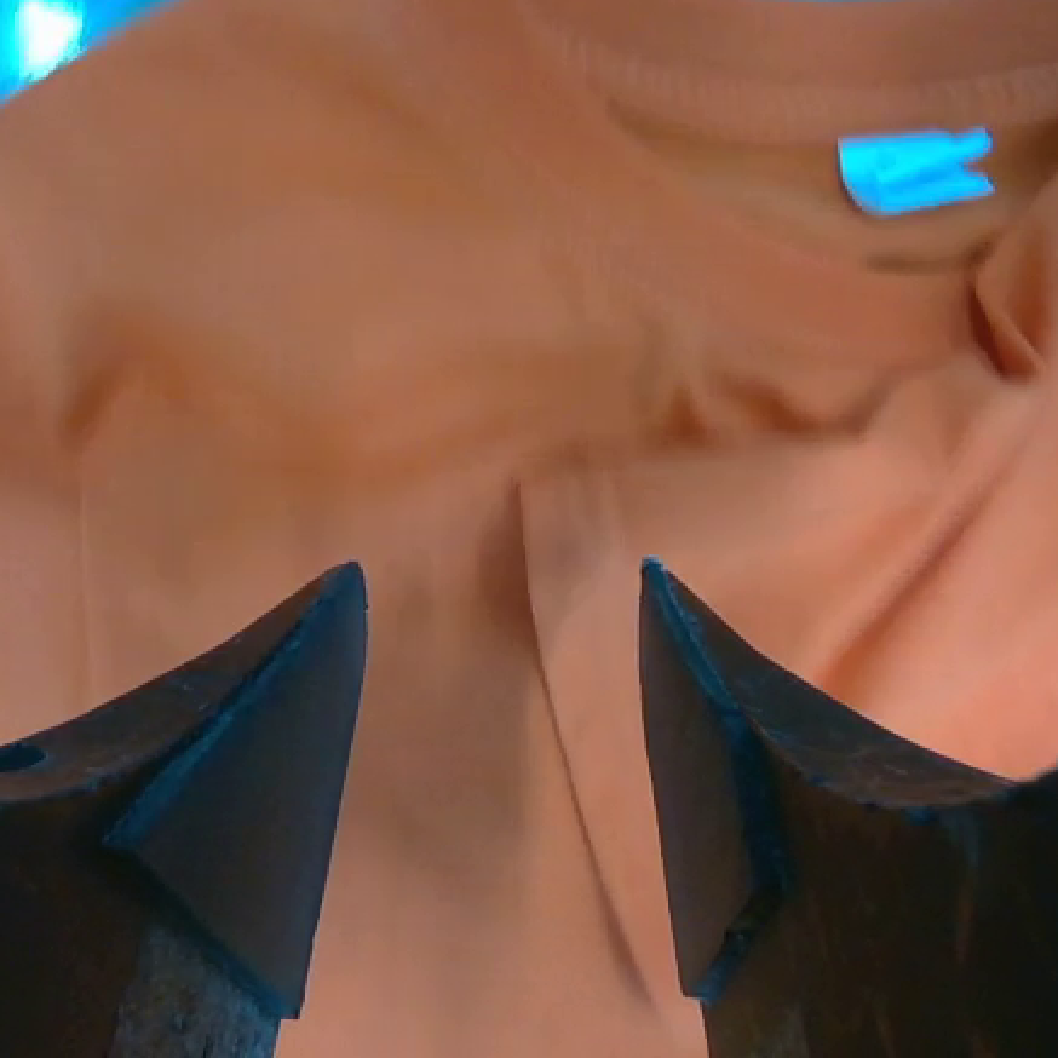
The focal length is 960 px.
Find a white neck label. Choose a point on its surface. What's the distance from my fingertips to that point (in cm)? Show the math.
Where the fingertips would meet: at (498, 590), depth ≈ 14.9 cm
White neck label: at (921, 165), depth ≈ 19.6 cm
Ahead = object depth - fingertip depth = 19.6 - 14.9 = 4.7 cm
Right of the fingertips ≈ 8.6 cm
Down from the fingertips ≈ -8.2 cm
Distance = √(ahead² + right² + down²) = √(4.7² + 8.6² + (-8.2)²) = 12.8 cm
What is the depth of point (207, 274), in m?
0.17
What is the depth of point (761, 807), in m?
0.07
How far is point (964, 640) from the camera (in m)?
0.21
